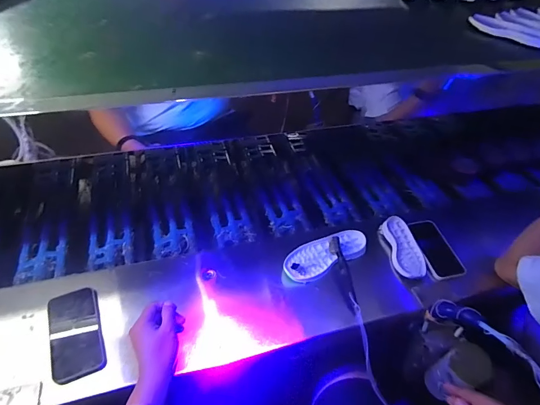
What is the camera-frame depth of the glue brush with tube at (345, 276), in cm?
73.6
